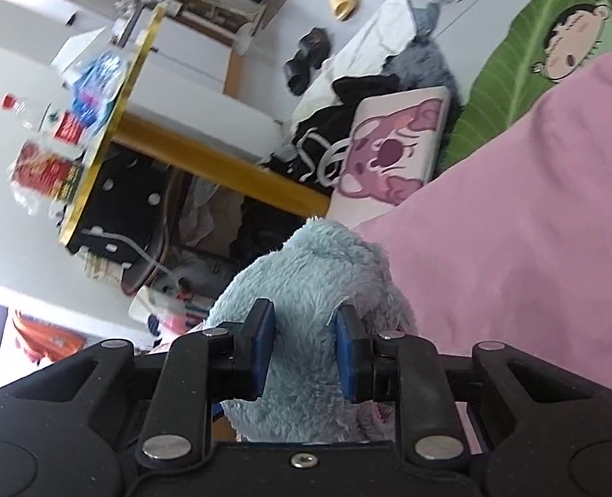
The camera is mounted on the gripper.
the surface at 63,251 distance from lens - 152.4 cm
the surface at 486,61 distance from lens - 96.8 cm
the surface at 332,394 distance from lens - 13.1 cm
the surface at 326,322 distance from lens - 13.2 cm
the surface at 202,436 distance from lens - 6.3 cm
the surface at 245,10 distance from lens - 280.0 cm
camera range to the surface at 547,104 - 28.8 cm
